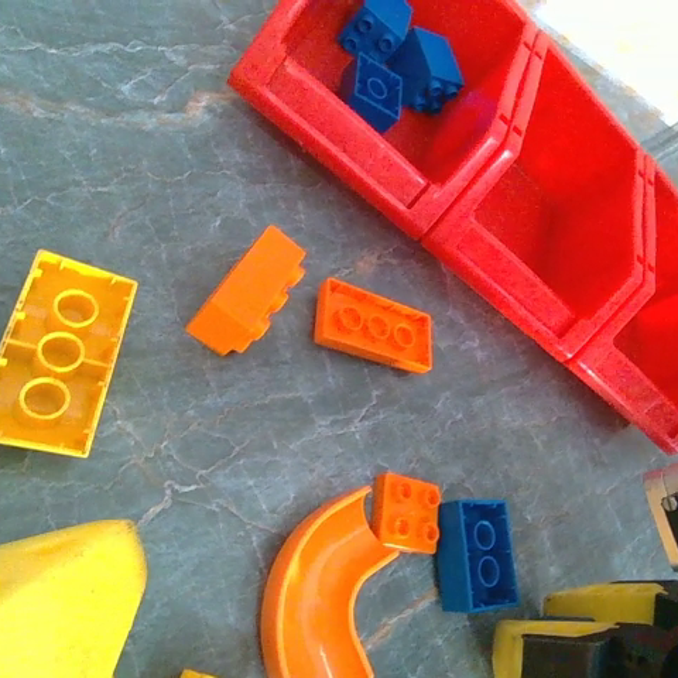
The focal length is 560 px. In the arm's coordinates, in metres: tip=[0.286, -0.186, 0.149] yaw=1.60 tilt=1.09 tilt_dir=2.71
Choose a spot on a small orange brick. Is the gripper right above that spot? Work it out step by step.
Small orange brick: at (407, 512)
Going straight down, the gripper lands at: (155, 583)
Offset right in the image ≈ 0.101 m
Offset up in the image ≈ 0.033 m
Image right, in the arm's axes = (cos(yaw), sin(yaw)) = (cos(1.60), sin(1.60)) = (-0.029, 1.000)
Image up, in the arm's axes = (-sin(yaw), cos(yaw)) = (-1.000, -0.029)
Move = offset right × image right + offset up × image up = 0.101 × (-0.029, 1.000) + 0.033 × (-1.000, -0.029) = (-0.036, 0.100) m
New position = tip + move = (0.286, -0.186) + (-0.036, 0.100) = (0.250, -0.086) m
Distance to move = √((-0.036)² + 0.100²) = 0.106 m
Lined up (within 0.02 m)? 0.106 ≥ 0.02, so no
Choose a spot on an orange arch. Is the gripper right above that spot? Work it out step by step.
Orange arch: at (312, 593)
Going straight down, the gripper lands at: (155, 583)
Offset right in the image ≈ 0.053 m
Offset up in the image ≈ -0.003 m
Image right, in the arm's axes = (cos(yaw), sin(yaw)) = (cos(1.60), sin(1.60)) = (-0.029, 1.000)
Image up, in the arm's axes = (-sin(yaw), cos(yaw)) = (-1.000, -0.029)
Move = offset right × image right + offset up × image up = 0.053 × (-0.029, 1.000) + (-0.003) × (-1.000, -0.029) = (0.001, 0.053) m
New position = tip + move = (0.286, -0.186) + (0.001, 0.053) = (0.287, -0.133) m
Distance to move = √(0.001² + 0.053²) = 0.053 m
Lined up (within 0.02 m)? 0.053 ≥ 0.02, so no
